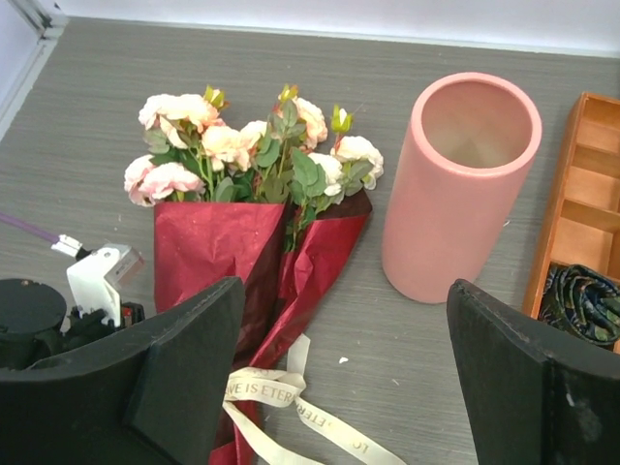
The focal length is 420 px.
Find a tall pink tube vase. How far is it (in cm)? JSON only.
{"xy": [474, 130], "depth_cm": 33.7}
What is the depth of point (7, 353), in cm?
28.6
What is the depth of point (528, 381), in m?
0.083
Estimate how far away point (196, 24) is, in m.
0.726
